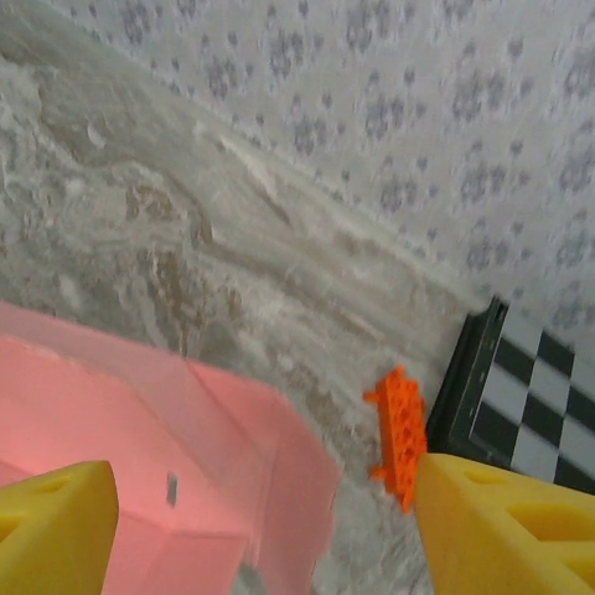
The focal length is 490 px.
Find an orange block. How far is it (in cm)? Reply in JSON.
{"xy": [396, 396], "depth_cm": 41.1}
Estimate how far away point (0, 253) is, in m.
0.389
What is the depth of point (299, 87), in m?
0.497
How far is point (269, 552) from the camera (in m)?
0.209
